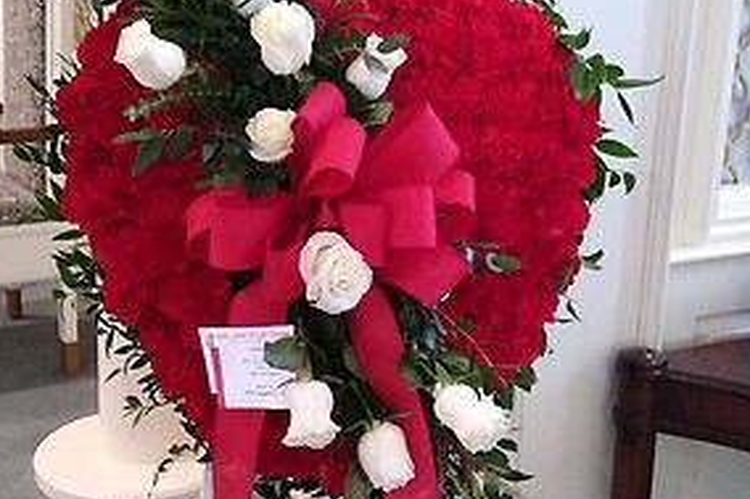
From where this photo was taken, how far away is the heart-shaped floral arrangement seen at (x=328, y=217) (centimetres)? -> 172.1
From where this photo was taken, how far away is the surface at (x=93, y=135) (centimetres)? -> 183.3
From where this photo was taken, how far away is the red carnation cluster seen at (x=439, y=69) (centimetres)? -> 180.6
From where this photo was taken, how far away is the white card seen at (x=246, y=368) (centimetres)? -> 173.9
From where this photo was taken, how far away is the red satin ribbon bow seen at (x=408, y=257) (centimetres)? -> 172.4
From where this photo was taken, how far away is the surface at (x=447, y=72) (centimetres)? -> 180.4
